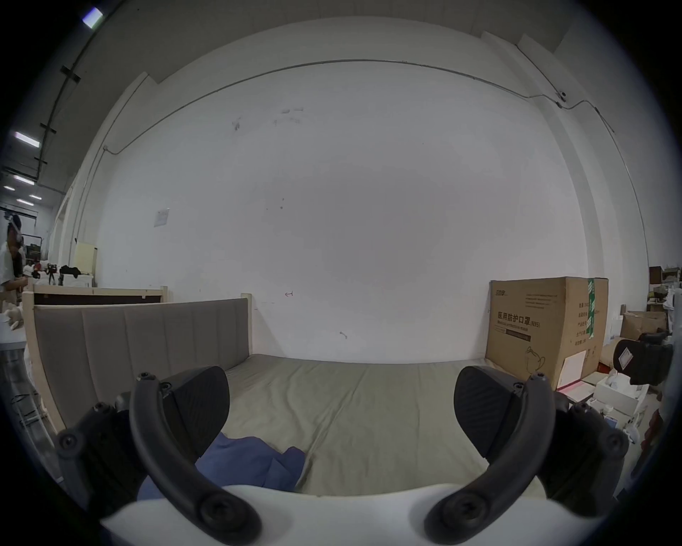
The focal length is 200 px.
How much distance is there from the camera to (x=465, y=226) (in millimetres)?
1096

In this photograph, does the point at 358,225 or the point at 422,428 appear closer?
the point at 422,428

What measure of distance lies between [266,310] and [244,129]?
1.53 metres

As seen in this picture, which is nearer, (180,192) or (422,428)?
(422,428)

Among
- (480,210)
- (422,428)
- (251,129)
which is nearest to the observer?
(422,428)

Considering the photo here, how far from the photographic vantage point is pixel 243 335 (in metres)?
1.06

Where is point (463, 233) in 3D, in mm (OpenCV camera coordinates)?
(757, -250, 1097)

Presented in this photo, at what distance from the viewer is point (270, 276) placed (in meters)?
1.20

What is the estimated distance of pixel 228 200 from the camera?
1275mm

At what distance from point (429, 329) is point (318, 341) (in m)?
0.66

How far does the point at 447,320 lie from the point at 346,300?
0.61 metres

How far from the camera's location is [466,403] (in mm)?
66

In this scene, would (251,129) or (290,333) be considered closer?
(290,333)

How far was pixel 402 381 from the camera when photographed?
0.83m

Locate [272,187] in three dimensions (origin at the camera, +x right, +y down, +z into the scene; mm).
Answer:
(-466, -589, 1242)

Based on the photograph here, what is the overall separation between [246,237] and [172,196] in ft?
3.55

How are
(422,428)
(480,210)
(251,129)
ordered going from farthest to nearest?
(251,129) → (480,210) → (422,428)

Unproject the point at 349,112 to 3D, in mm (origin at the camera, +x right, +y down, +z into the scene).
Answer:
(63, -1249, 1239)

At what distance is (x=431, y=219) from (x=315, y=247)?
2.355 feet

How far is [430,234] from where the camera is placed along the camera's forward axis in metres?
1.12

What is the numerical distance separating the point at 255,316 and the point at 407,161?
141.0 cm

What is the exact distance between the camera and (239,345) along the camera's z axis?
3.289 ft

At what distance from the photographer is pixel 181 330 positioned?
0.59 meters
